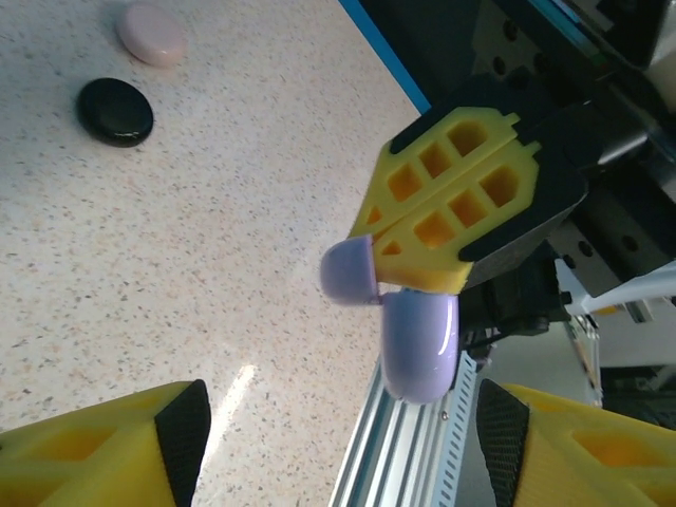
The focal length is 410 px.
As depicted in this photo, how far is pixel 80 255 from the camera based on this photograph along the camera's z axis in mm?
259

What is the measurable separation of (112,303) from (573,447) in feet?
0.885

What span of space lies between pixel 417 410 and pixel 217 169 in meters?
0.319

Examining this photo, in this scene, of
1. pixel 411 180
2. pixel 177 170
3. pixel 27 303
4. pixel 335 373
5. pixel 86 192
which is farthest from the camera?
pixel 335 373

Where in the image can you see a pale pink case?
(152,32)

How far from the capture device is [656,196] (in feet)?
0.409

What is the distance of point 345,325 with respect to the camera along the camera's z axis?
402 millimetres

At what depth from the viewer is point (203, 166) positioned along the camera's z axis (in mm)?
338

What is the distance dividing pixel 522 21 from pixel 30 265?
275 millimetres

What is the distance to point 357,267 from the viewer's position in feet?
0.370

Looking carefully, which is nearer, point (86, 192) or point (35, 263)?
point (35, 263)

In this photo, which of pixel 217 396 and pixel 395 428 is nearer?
pixel 217 396

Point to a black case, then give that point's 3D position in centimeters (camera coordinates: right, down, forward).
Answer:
(115, 110), at (-15.2, -9.8, 27.9)

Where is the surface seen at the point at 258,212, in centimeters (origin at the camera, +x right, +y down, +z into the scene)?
(-7.0, -3.5, 36.4)

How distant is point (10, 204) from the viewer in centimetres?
24.0

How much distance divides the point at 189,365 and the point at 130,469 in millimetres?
241

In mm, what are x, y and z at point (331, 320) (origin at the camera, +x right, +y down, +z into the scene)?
(-6, 64, 390)

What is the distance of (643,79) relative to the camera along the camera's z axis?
0.118 metres

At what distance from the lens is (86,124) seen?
28.1cm
